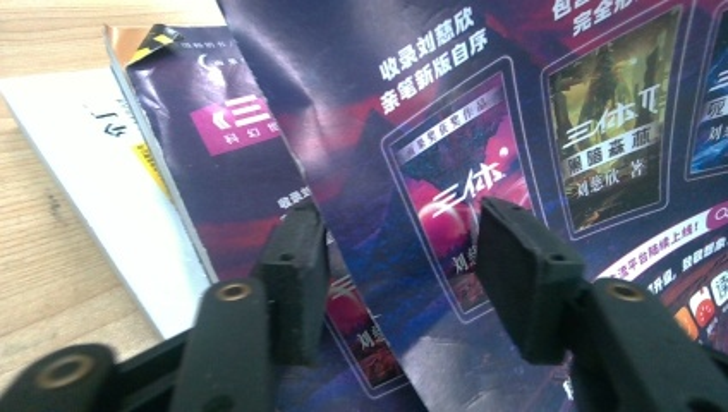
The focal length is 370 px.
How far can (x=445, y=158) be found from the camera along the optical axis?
0.11 metres

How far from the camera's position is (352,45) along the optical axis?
92 millimetres

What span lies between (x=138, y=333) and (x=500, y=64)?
0.455ft

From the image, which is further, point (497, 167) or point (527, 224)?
point (497, 167)

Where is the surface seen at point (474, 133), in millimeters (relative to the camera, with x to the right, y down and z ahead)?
(32, -21, 108)

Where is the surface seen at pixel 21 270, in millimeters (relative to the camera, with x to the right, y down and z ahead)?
(-113, 21, 122)

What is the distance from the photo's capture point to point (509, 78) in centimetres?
10.5

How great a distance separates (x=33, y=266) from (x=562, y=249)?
0.16 meters

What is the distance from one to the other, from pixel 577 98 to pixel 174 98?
0.14 meters

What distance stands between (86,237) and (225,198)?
0.179ft

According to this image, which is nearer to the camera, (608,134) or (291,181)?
(608,134)

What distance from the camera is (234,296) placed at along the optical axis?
6.7cm

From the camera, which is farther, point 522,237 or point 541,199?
point 541,199

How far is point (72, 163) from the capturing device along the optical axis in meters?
0.13

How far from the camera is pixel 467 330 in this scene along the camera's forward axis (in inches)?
4.62

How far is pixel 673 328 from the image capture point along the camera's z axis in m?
0.06

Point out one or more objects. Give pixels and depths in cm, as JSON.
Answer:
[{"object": "white booklet", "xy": [93, 172], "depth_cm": 12.8}, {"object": "glossy cover", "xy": [445, 129], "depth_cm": 10.5}]

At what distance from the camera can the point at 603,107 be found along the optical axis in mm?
114
